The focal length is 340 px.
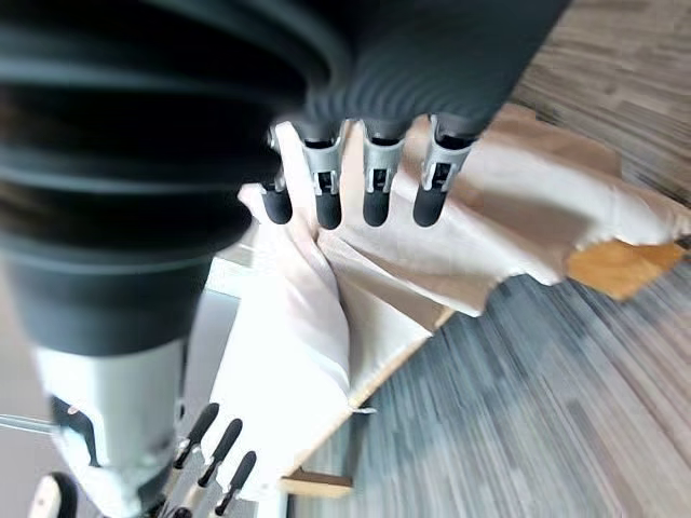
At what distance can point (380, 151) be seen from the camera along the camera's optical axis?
0.465 ft

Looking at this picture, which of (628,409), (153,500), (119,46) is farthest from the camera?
(628,409)

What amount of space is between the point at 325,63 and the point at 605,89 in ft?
3.530

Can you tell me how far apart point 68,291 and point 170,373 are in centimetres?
3.0

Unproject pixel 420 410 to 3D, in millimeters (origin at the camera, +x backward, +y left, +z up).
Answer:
(-1061, -283, -418)

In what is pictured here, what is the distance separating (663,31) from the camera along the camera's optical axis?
0.705 meters

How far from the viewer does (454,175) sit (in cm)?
13.6

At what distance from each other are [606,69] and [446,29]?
3.602 feet

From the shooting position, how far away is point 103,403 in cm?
7.5

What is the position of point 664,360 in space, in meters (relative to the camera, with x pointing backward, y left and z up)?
(-0.546, -0.539, -0.137)

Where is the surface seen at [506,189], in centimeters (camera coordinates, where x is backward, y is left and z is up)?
(-46.7, -24.2, 11.8)

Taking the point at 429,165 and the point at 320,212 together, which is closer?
the point at 429,165

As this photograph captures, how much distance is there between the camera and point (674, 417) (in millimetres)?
512

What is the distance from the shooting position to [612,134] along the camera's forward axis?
2.479ft

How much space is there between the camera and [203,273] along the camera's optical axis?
0.075 meters

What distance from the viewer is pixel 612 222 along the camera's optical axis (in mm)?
472

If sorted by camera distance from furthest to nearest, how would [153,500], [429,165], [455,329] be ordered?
1. [455,329]
2. [429,165]
3. [153,500]

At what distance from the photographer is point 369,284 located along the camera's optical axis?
59.9 centimetres

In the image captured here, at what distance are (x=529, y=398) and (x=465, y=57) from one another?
847 mm

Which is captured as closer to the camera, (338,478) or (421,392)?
(421,392)

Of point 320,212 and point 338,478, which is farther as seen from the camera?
point 338,478

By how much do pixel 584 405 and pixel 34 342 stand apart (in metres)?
0.814

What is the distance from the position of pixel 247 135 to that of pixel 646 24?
1141mm
